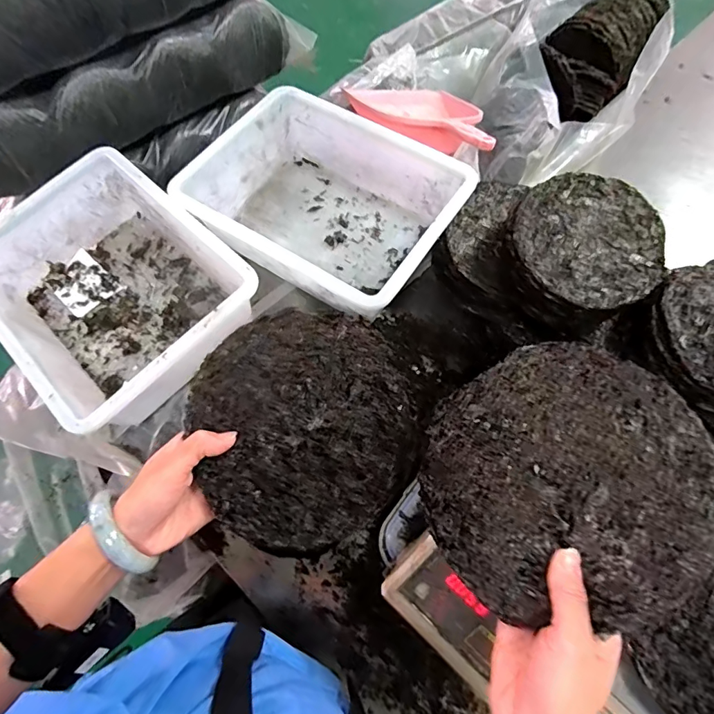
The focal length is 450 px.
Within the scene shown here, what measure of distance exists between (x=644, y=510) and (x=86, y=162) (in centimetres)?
79.8

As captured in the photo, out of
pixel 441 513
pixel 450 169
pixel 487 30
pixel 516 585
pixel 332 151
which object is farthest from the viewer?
pixel 487 30

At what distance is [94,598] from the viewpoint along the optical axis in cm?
34.6

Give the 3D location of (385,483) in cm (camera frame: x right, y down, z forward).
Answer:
(2.7, 11.8, 41.7)

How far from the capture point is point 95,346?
663mm

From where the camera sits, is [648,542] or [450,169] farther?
[450,169]

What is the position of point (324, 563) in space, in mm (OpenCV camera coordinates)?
(-52, 324, 704)

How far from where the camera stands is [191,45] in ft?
3.510

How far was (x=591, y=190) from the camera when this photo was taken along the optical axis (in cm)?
64.6

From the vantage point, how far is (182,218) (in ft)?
2.069

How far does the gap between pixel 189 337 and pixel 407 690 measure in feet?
1.907

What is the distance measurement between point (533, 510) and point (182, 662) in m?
0.342

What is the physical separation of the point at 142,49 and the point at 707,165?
4.448ft

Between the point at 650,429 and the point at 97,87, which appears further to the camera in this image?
the point at 97,87

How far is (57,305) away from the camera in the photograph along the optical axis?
69.9cm

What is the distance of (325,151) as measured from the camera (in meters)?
0.763

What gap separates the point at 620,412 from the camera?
326mm

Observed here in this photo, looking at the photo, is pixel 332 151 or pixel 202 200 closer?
pixel 202 200

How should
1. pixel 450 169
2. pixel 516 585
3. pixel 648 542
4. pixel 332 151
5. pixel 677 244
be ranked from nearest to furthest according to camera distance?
1. pixel 648 542
2. pixel 516 585
3. pixel 450 169
4. pixel 332 151
5. pixel 677 244

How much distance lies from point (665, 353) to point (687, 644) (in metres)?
0.338

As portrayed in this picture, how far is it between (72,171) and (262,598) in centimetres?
70.3

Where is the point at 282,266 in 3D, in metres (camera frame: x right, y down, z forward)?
(-0.111, -0.134, 0.667)

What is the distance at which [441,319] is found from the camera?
89.4cm
